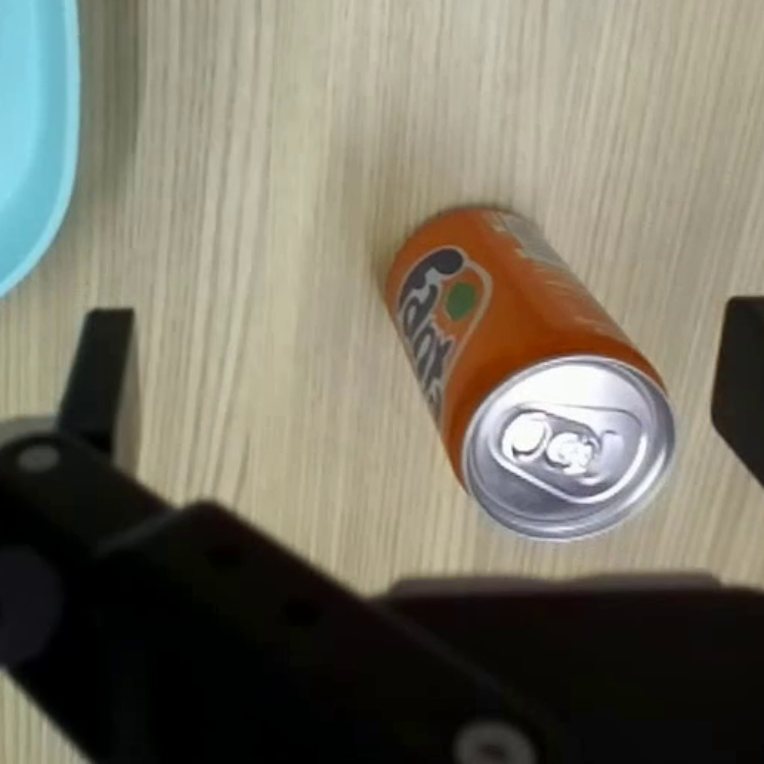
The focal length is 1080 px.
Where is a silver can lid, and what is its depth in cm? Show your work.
Pixel: (574, 426)
Opposite edges: (485, 507), (656, 384)
Size in the image = √((656 - 485)² + (507 - 384)²) = 211 px
Actual size ≈ 5.2 cm
Depth = focal length × actual size / size in the image = 1080 × 5.2 / 211 = 26.6 cm
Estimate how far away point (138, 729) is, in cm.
10.1
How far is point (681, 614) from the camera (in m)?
0.095
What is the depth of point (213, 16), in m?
0.330
